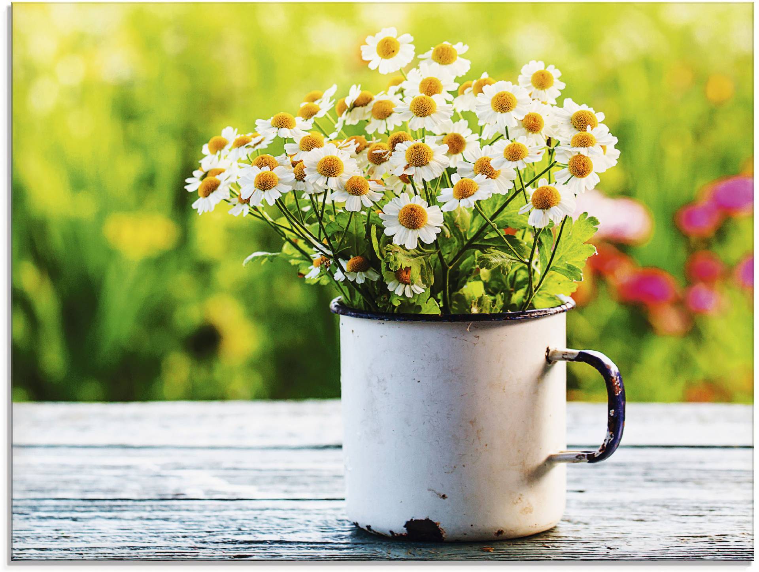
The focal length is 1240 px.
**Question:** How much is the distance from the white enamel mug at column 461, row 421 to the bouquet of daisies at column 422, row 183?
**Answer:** Around 9 cm.

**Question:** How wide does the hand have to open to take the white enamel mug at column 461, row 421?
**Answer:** Around 10 cm.

